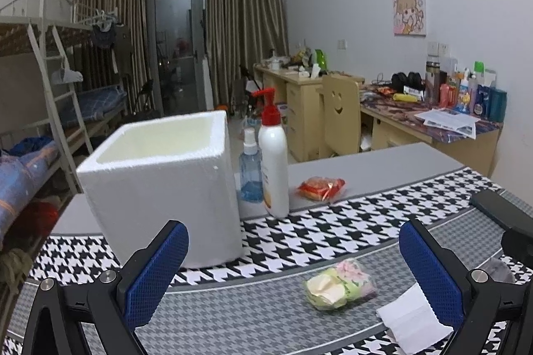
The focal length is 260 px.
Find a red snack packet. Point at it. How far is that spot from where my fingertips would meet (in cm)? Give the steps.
Where the fingertips would meet: pixel (292, 213), depth ≈ 13.1 cm
Red snack packet: pixel (321, 188), depth ≈ 43.6 cm
Forward = object depth - fingertip depth = 43.6 - 13.1 = 30.5 cm
Right of the fingertips ≈ 4.9 cm
Down from the fingertips ≈ 3.7 cm
Total distance = √(forward² + right² + down²) = √(30.5² + 4.9² + 3.7²) = 31.1 cm
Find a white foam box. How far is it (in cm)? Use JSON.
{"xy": [163, 186], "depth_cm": 23.3}
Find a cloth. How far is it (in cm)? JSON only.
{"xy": [413, 323], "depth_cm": 19.0}
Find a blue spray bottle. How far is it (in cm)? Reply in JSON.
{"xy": [250, 170], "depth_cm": 42.5}
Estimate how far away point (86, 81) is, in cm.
280.6
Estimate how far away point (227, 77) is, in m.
3.550
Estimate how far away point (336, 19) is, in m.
2.219
